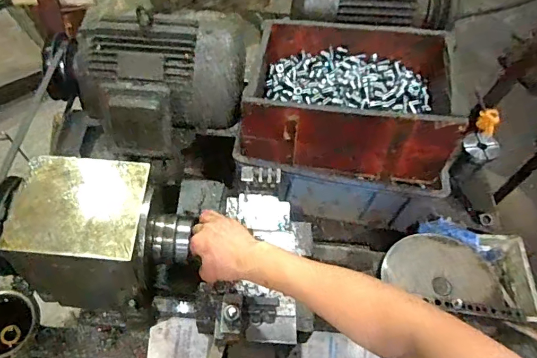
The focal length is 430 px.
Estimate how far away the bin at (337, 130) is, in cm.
79.5
